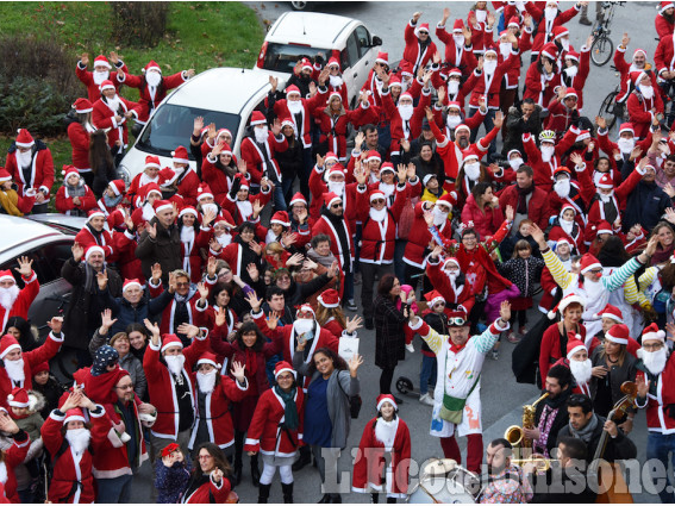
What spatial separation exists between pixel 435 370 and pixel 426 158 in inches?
140

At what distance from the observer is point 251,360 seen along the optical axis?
8.55 m

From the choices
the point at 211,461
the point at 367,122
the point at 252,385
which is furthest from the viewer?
the point at 367,122

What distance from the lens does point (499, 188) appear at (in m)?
12.8

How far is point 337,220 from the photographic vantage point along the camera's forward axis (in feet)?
35.1

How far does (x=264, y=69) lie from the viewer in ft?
50.5

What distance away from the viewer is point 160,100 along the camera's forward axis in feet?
47.0

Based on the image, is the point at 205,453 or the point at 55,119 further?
the point at 55,119

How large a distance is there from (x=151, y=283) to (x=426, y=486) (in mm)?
3939

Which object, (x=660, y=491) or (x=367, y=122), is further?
(x=367, y=122)

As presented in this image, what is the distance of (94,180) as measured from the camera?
12.4 m

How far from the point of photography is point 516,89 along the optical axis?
605 inches

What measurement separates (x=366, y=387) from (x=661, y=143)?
5.76 m

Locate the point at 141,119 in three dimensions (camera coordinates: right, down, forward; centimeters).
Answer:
(-304, -206, 1414)

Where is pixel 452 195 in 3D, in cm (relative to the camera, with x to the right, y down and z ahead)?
(147, -73, 1165)

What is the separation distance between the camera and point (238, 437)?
8.88m

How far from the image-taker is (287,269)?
31.8 feet

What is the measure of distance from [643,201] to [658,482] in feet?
15.6

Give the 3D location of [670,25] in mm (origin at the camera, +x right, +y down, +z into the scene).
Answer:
(5934, -4048, 16274)

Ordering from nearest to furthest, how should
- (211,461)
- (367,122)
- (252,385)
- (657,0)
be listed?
(211,461) < (252,385) < (367,122) < (657,0)

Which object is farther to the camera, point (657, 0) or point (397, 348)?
point (657, 0)

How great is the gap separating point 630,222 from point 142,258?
6333 millimetres

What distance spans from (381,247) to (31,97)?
7.68 metres
